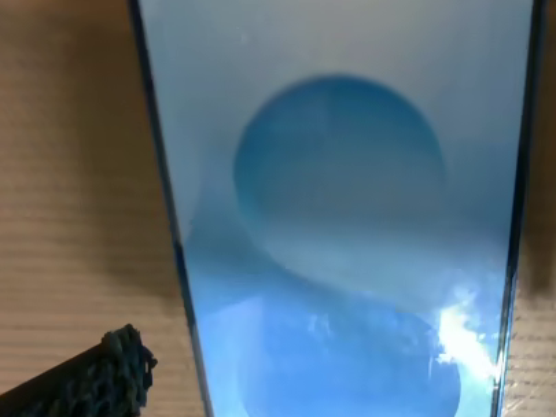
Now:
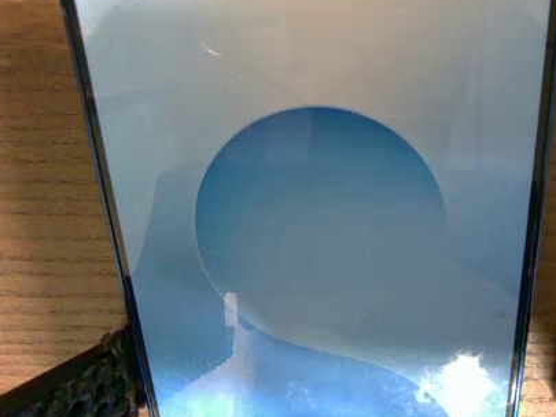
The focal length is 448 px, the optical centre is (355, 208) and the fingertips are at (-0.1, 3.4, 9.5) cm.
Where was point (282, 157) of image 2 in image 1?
[305, 123]
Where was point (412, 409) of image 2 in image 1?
[417, 339]
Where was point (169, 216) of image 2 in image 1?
[213, 184]
